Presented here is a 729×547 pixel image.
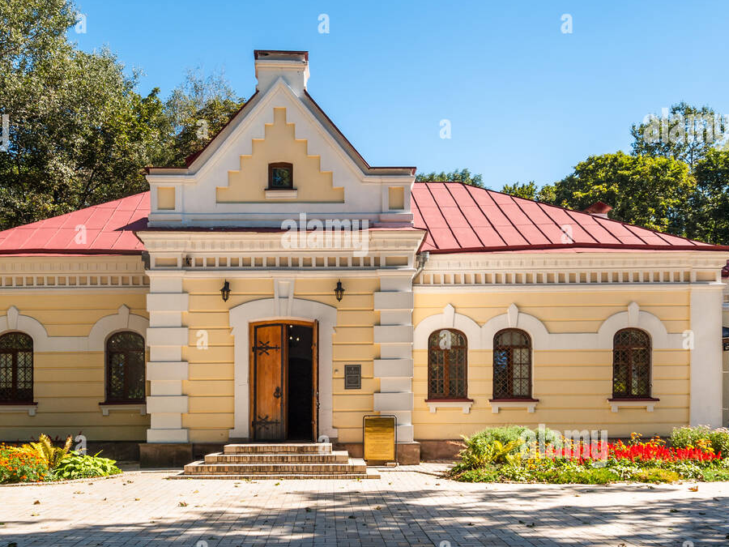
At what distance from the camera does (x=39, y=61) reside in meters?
27.5

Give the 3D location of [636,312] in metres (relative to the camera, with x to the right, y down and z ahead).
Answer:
(6.11, 0.88, 16.24)

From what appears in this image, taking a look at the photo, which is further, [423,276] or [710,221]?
[710,221]

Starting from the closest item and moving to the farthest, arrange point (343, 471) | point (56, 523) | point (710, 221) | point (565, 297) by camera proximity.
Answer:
point (56, 523)
point (343, 471)
point (565, 297)
point (710, 221)

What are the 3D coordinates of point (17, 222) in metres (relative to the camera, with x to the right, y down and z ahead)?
(-13.67, -2.01, 26.95)

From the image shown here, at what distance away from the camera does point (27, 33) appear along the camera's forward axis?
27.3 m

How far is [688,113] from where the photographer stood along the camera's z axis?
4577cm

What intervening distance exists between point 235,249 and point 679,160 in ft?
116

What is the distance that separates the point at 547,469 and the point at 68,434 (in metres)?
10.5

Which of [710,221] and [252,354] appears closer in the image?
[252,354]

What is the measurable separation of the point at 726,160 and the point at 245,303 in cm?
3189

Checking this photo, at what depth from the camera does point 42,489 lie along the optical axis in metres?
11.9

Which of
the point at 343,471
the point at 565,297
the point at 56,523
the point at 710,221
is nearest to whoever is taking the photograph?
the point at 56,523

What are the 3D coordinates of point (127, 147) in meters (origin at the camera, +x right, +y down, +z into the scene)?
(-9.96, -5.28, 29.01)

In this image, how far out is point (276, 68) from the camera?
1468cm

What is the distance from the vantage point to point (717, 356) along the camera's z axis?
16243 millimetres

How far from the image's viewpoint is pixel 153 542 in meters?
8.02

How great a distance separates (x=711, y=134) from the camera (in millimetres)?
44410

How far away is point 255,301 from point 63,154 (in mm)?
17381

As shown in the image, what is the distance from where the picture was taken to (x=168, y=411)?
1414 centimetres

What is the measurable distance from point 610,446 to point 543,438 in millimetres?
2151

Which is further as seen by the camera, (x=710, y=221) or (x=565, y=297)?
(x=710, y=221)

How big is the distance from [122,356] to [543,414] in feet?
32.1
